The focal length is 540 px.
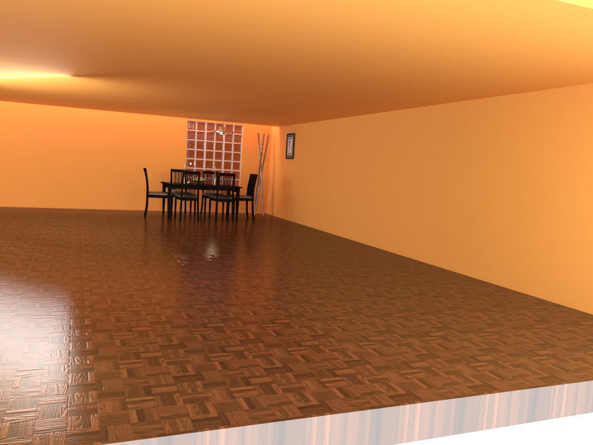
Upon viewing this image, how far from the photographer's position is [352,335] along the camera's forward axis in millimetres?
3116

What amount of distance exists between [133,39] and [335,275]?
8.48ft

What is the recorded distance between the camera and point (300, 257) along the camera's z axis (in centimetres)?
571

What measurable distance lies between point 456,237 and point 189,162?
19.9ft

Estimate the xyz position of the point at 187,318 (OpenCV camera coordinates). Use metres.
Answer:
(-0.66, 0.58, 3.25)

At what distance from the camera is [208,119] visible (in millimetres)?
9551

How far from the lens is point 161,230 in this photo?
23.7 feet

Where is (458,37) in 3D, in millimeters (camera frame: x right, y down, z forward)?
(894, -1019, 2965)

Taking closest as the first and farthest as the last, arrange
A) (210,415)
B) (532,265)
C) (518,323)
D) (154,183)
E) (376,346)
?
(210,415) → (376,346) → (518,323) → (532,265) → (154,183)

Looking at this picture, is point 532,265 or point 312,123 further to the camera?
point 312,123

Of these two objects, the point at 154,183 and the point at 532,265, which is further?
the point at 154,183

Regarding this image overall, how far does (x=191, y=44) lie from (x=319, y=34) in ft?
3.13

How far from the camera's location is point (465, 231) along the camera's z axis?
5.31 meters

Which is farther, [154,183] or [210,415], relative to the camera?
[154,183]

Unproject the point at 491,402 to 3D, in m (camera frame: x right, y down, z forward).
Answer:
(0.87, 0.81, 2.39)

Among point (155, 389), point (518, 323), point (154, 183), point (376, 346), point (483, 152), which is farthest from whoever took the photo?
point (154, 183)

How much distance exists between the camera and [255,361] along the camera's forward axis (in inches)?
103

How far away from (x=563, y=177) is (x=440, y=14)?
2.29 metres

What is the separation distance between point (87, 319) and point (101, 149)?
23.0 ft

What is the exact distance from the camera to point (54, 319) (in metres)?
3.06

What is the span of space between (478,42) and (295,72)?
1.67m

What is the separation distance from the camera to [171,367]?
2462mm

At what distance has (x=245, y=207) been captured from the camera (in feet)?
34.8
